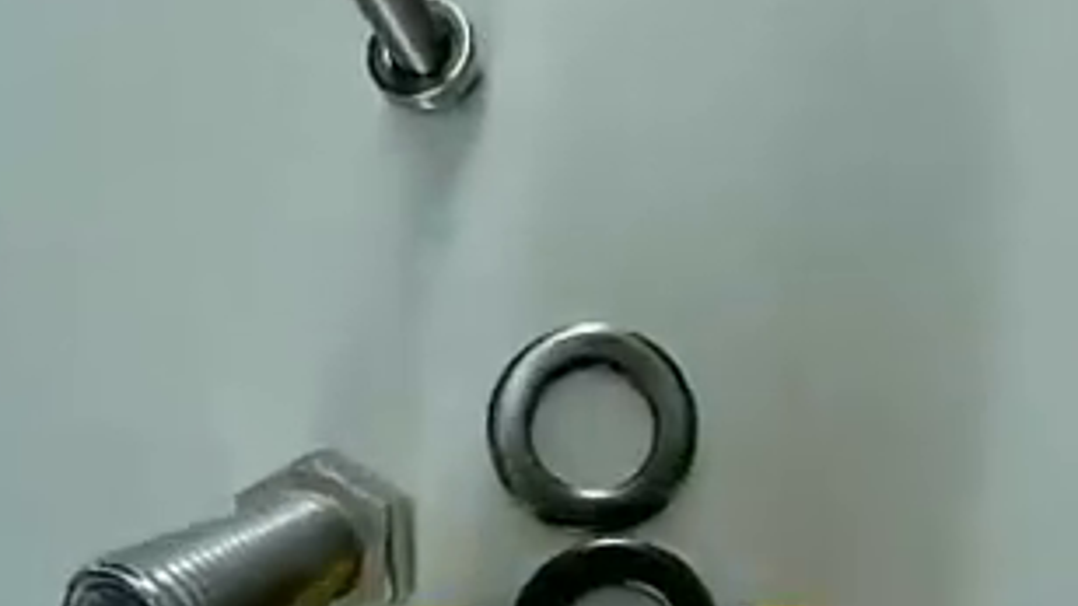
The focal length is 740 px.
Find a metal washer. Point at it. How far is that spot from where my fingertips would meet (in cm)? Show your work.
Where the fingertips would meet: pixel (585, 572), depth: about 12.4 cm
Metal washer: pixel (572, 348), depth: about 12.9 cm
Ahead = object depth - fingertip depth = 12.9 - 12.4 = 0.5 cm
Right of the fingertips: about -0.2 cm
Down from the fingertips: about -4.0 cm
Distance = sqrt(ahead^2 + right^2 + down^2) = sqrt(0.5^2 + (-0.2)^2 + (-4.0)^2) = 4.0 cm
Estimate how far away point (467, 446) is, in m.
0.130
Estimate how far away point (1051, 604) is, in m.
0.122
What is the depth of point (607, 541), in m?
0.125
